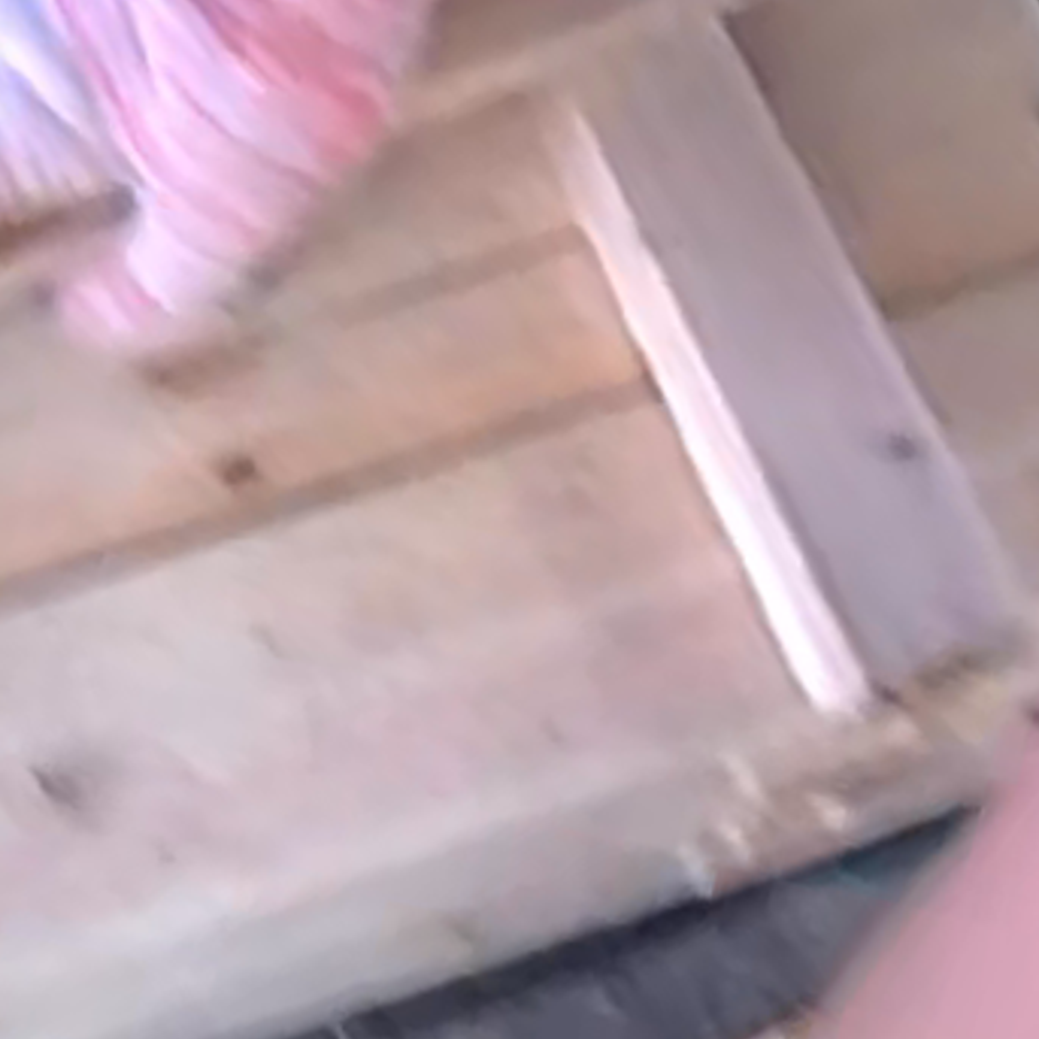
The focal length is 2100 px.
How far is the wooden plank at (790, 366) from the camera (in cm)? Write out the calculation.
Endpoints: (622, 43), (927, 680)
Real size ≈ 15.5 cm
Apparent size = √((927 - 622)² + (680 - 43)²) = 706 px
Distance = focal length × real size / apparent size = 2100 × 15.5 / 706 = 46.1 cm
